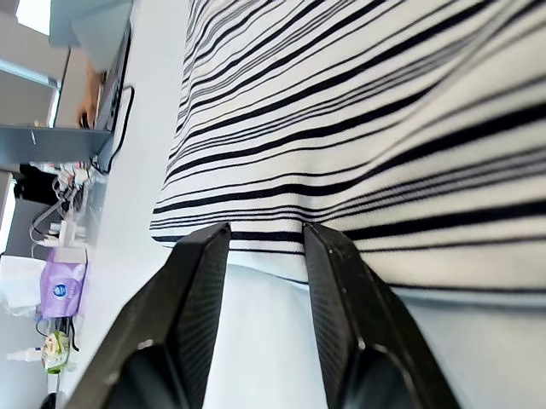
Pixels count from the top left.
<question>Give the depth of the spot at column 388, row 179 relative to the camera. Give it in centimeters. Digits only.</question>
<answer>7.8</answer>
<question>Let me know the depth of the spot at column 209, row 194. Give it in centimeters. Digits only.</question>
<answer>16.3</answer>
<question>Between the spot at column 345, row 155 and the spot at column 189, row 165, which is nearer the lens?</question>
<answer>spot at column 345, row 155</answer>
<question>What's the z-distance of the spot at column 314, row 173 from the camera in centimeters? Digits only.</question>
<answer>10.4</answer>
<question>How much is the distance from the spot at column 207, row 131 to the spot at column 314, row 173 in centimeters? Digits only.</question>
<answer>10.9</answer>
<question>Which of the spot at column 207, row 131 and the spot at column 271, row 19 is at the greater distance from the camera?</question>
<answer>spot at column 207, row 131</answer>
